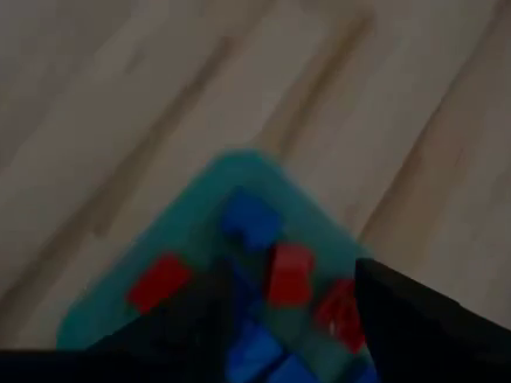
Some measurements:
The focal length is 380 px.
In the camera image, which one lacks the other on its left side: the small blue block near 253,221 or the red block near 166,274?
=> the red block
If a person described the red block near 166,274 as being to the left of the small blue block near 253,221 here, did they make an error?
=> no
